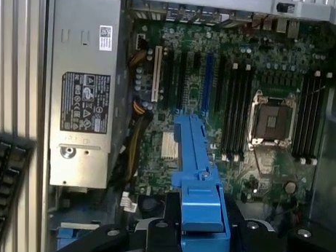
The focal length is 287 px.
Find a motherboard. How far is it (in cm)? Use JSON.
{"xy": [235, 94], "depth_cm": 47.1}
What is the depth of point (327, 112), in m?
0.484
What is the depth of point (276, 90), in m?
0.475
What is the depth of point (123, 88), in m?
0.373
